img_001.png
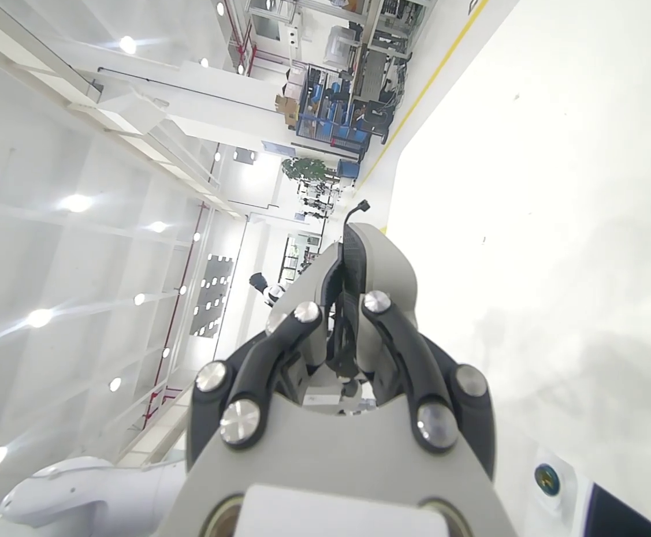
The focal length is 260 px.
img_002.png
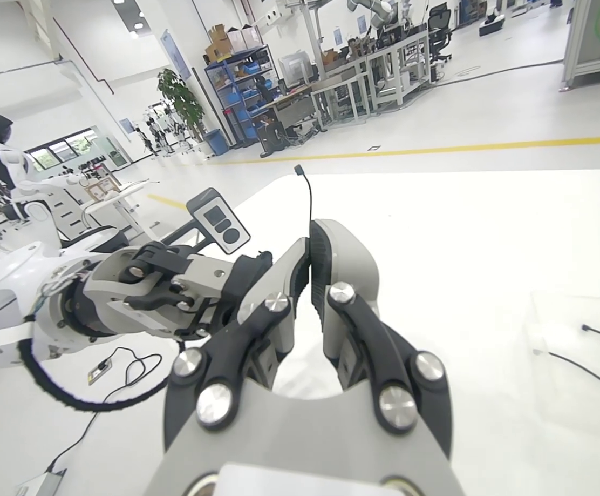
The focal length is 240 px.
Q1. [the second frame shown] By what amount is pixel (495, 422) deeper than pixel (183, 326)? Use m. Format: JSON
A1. {"value_m": 0.04}

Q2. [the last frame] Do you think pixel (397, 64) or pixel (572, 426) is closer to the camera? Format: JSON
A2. {"value": "pixel (572, 426)"}

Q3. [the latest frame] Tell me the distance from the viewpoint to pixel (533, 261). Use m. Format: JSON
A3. {"value_m": 0.29}

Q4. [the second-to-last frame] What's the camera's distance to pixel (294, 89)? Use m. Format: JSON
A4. {"value_m": 4.36}

